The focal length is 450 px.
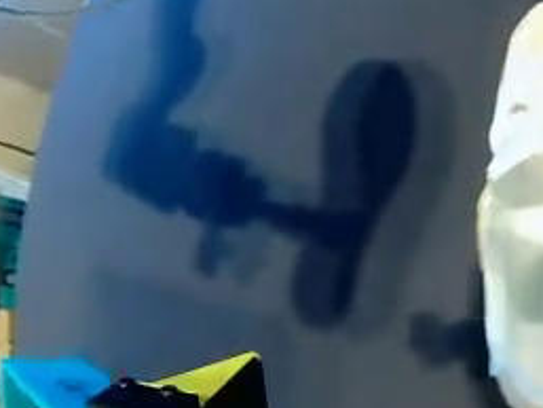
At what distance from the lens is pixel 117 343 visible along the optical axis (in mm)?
544

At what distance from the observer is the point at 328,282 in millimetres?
375

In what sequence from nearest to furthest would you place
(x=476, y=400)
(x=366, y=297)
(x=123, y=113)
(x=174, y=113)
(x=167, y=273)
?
(x=476, y=400) < (x=366, y=297) < (x=167, y=273) < (x=174, y=113) < (x=123, y=113)

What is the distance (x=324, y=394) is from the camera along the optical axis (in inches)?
14.18

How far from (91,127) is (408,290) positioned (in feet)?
1.855

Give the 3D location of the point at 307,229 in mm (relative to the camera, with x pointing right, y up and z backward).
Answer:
(32, -22, -398)

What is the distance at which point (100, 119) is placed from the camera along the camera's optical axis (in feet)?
2.194

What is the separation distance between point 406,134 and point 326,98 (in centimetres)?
9.3

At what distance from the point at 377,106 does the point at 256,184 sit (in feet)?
0.460

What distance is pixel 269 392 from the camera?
0.394 meters

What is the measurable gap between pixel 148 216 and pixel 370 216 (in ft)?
0.964

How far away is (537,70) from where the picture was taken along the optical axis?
216 millimetres

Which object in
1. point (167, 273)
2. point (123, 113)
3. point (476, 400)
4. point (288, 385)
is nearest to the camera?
point (476, 400)

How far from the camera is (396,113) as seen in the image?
36.6 centimetres

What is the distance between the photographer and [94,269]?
600mm

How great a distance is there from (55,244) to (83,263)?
11.0 cm

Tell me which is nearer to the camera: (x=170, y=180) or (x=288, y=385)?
(x=288, y=385)

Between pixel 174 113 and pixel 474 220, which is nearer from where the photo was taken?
pixel 474 220

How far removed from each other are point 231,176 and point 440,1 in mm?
269

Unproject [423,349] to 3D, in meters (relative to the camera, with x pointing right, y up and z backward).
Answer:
(0.111, -0.113, -0.315)

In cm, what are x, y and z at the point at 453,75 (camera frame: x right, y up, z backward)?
(14.8, 11.0, -34.1)

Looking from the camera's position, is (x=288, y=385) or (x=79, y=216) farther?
(x=79, y=216)

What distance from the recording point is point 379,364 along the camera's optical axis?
1.100ft
